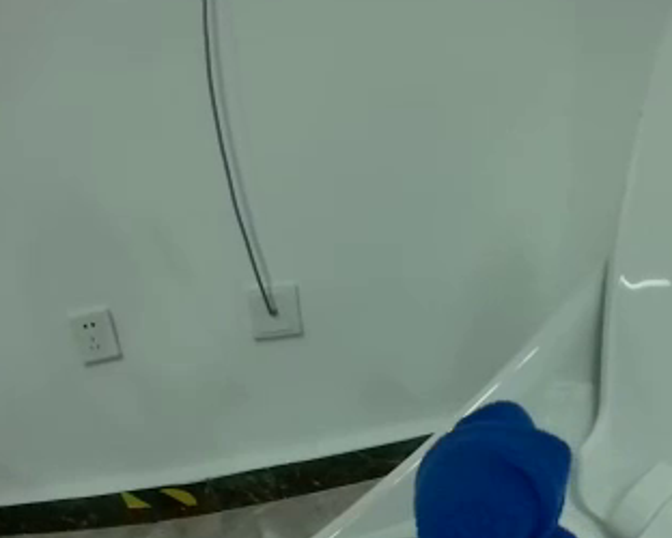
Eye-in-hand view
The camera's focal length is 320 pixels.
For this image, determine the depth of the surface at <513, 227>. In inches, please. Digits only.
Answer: 24.9
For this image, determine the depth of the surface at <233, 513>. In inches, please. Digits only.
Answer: 24.5
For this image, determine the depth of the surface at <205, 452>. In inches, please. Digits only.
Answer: 25.4
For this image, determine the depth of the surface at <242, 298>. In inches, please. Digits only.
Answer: 24.3
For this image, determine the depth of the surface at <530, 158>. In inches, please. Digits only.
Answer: 24.1
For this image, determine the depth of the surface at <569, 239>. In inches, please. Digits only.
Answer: 24.2
